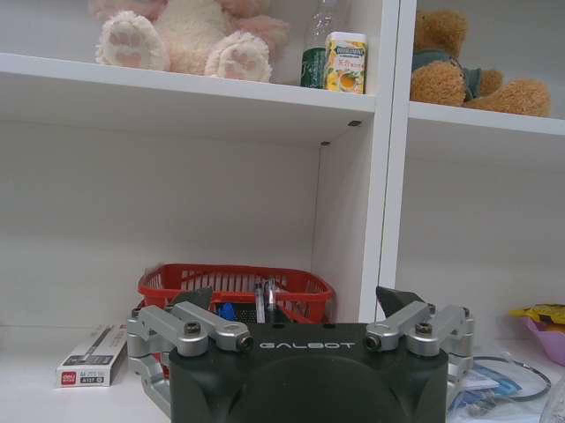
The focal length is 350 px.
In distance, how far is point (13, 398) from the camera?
363 mm

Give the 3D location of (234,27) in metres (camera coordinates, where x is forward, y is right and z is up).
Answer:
(0.475, -0.060, 0.259)

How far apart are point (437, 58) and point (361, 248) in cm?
32.2

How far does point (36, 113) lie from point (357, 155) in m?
0.44

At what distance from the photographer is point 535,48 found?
64.6 centimetres

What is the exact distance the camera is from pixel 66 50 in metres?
0.54

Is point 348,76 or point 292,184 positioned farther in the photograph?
point 292,184

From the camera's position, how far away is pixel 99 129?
55.2 cm

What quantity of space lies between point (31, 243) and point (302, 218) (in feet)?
1.45

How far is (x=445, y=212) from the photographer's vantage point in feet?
2.08

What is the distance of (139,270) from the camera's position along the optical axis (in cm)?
57.1

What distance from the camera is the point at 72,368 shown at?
1.280 ft

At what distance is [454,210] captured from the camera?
2.083 feet

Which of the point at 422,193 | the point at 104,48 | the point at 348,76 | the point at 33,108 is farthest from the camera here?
the point at 422,193

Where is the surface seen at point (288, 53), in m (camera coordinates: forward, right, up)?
(0.578, 0.017, 0.271)

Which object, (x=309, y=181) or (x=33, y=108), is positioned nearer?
(x=33, y=108)

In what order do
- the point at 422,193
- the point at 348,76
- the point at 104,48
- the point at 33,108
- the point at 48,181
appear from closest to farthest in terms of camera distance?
the point at 104,48
the point at 348,76
the point at 33,108
the point at 48,181
the point at 422,193

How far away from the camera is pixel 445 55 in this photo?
504 millimetres

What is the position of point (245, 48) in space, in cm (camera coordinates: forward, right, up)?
(36.7, -3.4, 17.7)

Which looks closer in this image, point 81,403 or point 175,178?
point 81,403

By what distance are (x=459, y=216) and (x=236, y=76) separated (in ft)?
1.60

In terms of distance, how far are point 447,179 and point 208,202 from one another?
43.1 cm

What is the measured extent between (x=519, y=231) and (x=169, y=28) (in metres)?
0.69
